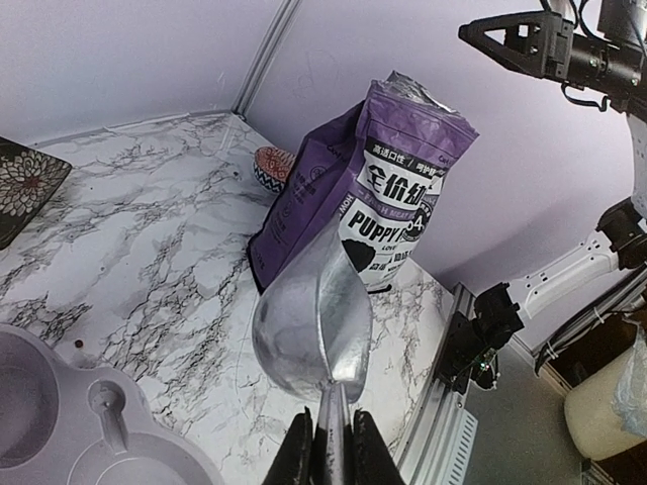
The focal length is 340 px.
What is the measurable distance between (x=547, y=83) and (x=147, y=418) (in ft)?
2.63

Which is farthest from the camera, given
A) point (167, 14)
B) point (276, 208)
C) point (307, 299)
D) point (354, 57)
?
point (354, 57)

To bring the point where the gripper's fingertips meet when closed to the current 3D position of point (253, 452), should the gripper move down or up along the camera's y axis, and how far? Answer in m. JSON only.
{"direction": "down", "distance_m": 0.157}

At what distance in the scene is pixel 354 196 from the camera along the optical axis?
1.248 feet

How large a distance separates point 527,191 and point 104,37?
2.795 ft

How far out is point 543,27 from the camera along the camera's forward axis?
225mm

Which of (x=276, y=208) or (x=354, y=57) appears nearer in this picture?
(x=276, y=208)

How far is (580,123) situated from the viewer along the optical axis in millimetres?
521

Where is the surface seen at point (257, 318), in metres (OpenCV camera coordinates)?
(-0.027, 0.026, 0.122)

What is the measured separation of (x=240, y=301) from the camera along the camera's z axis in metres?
0.43

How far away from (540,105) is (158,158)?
28.98 inches

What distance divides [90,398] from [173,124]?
0.58 m

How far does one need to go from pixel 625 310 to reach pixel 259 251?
78.1 cm

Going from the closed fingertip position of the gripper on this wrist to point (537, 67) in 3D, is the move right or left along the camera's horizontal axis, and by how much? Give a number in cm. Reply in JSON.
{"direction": "right", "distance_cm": 19.2}

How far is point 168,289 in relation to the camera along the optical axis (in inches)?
15.24

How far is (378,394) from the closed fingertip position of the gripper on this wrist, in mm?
377

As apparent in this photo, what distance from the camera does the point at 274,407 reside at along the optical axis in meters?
0.35

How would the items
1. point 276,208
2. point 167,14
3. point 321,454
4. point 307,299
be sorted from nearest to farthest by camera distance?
1. point 321,454
2. point 307,299
3. point 276,208
4. point 167,14

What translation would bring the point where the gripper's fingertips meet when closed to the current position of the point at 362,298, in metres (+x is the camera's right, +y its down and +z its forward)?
(0.012, -0.034, 0.038)

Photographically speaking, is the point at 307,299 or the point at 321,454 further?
the point at 307,299

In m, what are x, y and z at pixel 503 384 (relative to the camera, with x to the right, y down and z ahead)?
(0.348, 0.271, 0.587)

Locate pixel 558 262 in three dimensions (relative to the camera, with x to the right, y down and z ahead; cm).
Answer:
(36.7, 2.1, 46.4)

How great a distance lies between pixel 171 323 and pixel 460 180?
617 millimetres

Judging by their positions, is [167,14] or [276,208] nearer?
[276,208]

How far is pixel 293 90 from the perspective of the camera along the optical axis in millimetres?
787

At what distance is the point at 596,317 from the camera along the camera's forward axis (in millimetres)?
603

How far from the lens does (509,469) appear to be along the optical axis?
1.433ft
